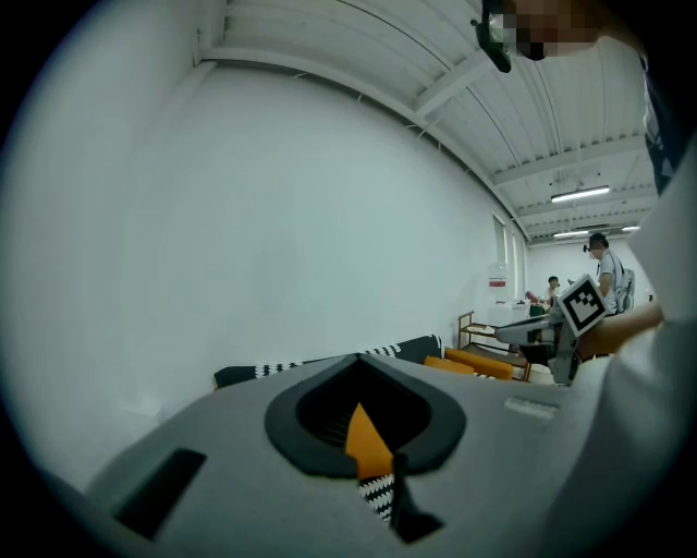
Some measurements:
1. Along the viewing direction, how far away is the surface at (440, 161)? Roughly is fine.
around 1.5 meters
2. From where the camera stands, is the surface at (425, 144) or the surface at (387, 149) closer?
the surface at (387, 149)
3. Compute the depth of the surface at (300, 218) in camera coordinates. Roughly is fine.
around 0.9 meters
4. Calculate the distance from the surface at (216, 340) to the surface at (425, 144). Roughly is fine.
around 2.4 meters
